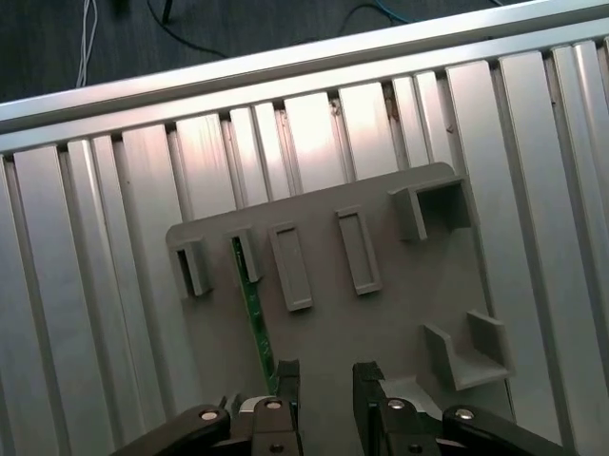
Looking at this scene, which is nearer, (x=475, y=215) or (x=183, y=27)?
(x=475, y=215)

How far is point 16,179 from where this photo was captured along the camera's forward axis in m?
0.275

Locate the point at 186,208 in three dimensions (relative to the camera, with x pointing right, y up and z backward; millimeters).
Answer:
(-85, 18, -273)

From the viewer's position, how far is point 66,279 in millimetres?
269

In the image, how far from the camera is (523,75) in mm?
271

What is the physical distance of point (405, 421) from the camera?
4.05 inches

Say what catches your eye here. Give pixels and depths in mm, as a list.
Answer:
- ribbed metal table (95, 332): 269 mm
- grey holder tray (381, 314): 262 mm

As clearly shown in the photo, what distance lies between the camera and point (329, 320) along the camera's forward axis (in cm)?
26.2

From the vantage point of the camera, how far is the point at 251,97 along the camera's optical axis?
10.65 inches

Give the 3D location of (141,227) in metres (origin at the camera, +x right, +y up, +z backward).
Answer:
(-0.116, 0.004, -0.270)

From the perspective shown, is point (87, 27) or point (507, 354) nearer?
point (507, 354)

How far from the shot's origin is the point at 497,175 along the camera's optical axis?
27.1 centimetres

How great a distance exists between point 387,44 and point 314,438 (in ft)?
0.936

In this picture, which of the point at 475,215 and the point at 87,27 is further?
the point at 87,27

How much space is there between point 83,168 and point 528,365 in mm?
352

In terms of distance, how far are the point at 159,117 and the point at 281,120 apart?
0.088 metres

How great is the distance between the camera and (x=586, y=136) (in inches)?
10.68

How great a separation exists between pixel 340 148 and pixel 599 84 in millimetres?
196
